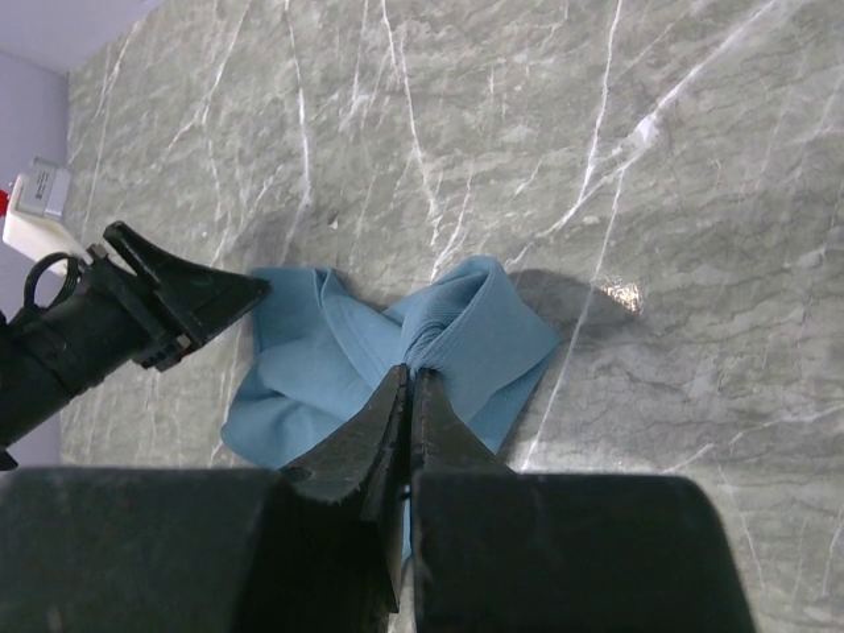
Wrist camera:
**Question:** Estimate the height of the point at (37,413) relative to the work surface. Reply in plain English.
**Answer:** It's 167 millimeters up.

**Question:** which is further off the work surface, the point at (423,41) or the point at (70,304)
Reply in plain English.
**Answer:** It's the point at (70,304).

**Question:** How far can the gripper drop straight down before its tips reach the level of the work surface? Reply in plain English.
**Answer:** The drop is 172 millimeters.

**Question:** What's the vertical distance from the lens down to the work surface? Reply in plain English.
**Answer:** The camera is at 293 millimeters.

